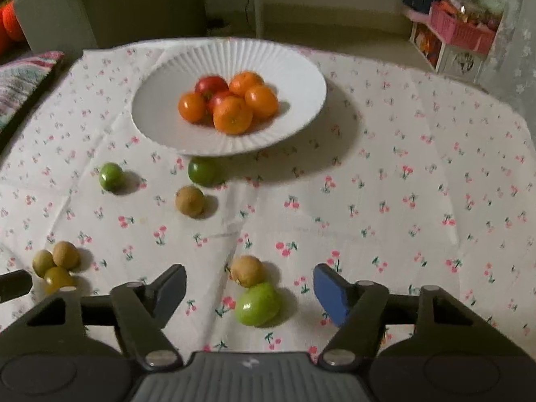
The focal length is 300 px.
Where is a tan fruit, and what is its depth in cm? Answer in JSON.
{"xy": [246, 269], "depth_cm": 21.7}
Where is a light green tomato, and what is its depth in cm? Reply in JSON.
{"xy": [260, 304], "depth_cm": 19.9}
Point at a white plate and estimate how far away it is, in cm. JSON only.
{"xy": [284, 69], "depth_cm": 33.6}
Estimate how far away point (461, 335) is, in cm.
5.5
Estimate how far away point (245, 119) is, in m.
0.273
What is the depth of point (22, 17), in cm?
38.7
